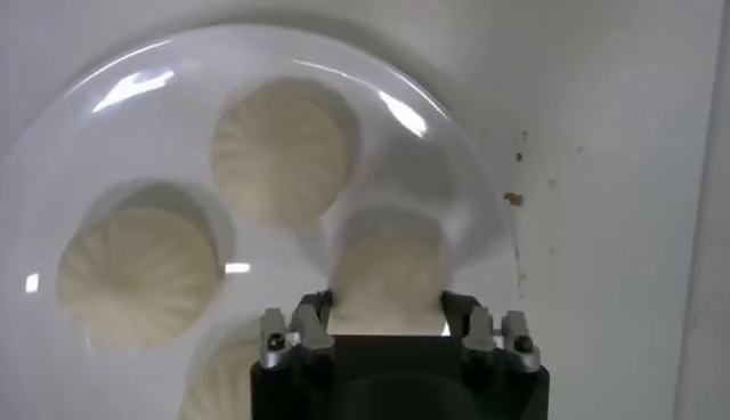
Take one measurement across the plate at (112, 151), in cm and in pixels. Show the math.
Real span ~ 17.0 cm
Opposite edges: (166, 38), (256, 316)
Apparent span = sqrt((256 - 166)**2 + (316 - 38)**2) = 292 px
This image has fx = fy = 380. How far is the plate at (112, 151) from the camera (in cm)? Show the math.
Distance = focal length * real span / apparent span = 380 * 17.0 / 292 = 22.1 cm
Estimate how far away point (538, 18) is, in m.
0.259
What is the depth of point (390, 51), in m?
0.248
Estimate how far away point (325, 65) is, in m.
0.224
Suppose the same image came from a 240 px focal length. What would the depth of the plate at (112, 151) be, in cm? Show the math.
Distance = focal length * real span / apparent span = 240 * 17.0 / 292 = 14.0 cm
